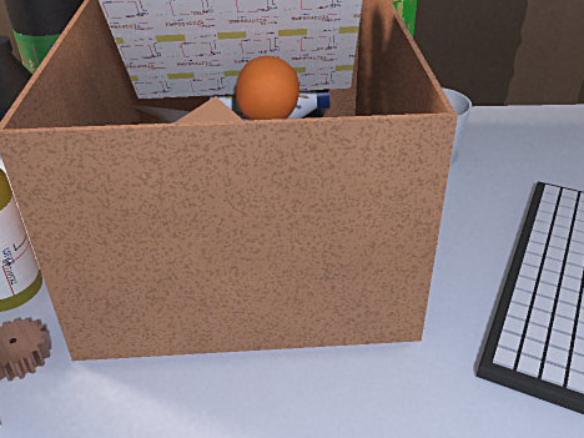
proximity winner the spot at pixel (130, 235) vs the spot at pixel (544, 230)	The spot at pixel (130, 235)
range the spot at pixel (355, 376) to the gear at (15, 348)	28 cm
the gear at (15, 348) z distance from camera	51 cm
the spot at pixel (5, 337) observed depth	52 cm
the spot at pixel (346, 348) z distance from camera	53 cm
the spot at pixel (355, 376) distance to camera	51 cm
